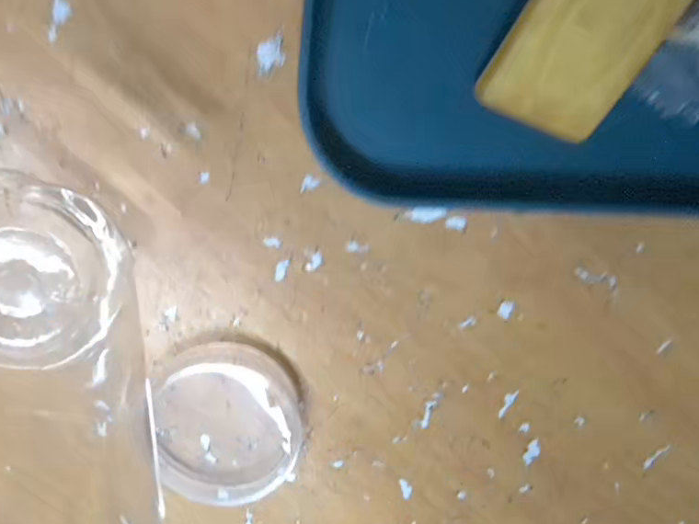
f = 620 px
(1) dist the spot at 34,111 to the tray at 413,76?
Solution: 4.8 inches
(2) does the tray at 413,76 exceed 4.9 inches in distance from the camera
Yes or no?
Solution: yes
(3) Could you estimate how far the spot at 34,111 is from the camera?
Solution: 7.6 inches
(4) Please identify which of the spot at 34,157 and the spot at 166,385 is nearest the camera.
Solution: the spot at 34,157
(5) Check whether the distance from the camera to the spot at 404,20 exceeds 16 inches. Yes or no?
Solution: no
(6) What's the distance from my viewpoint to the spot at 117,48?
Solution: 7.6 inches
